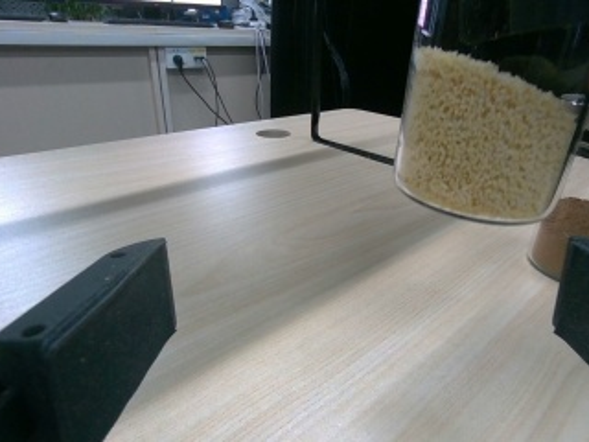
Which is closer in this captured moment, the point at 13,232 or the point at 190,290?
the point at 190,290

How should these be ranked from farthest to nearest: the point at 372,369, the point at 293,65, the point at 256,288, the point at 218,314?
the point at 293,65, the point at 256,288, the point at 218,314, the point at 372,369

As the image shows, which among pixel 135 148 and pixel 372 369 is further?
pixel 135 148

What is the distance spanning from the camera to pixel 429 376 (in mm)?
175

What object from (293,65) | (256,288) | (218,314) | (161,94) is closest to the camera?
(218,314)

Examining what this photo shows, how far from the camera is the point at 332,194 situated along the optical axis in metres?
0.368

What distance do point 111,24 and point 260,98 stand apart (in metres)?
0.647

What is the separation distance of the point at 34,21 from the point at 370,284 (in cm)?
175.7

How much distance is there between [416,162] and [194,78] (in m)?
1.727

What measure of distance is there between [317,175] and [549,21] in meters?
0.322

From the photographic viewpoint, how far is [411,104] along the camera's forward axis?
12.9 centimetres

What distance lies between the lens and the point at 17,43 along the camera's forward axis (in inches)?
51.25

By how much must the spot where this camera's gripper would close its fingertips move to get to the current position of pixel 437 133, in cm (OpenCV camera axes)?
(2.5, -3.5, 0.9)

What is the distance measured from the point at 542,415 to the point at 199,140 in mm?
476

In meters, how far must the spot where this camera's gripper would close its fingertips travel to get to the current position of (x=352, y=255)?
0.161

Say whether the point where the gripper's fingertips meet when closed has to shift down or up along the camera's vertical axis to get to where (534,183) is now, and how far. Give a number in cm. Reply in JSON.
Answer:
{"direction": "up", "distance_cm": 1.9}

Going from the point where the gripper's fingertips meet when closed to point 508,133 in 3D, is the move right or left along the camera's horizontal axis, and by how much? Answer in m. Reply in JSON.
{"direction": "right", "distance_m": 0.042}

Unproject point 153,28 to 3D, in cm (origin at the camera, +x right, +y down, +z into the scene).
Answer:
(-54.5, -75.1, 160.7)

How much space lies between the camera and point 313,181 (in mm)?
401

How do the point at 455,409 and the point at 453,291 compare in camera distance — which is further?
the point at 453,291

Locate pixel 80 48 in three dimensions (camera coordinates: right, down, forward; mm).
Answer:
(-727, -587, 1425)

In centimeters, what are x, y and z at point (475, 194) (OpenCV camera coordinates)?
(5.7, -0.8, 12.0)

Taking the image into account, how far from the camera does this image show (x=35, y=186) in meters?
0.380

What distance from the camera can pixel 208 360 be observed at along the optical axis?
188mm

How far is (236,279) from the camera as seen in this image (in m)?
0.247

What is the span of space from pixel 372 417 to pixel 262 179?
28.0 cm

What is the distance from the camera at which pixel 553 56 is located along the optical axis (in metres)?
0.100
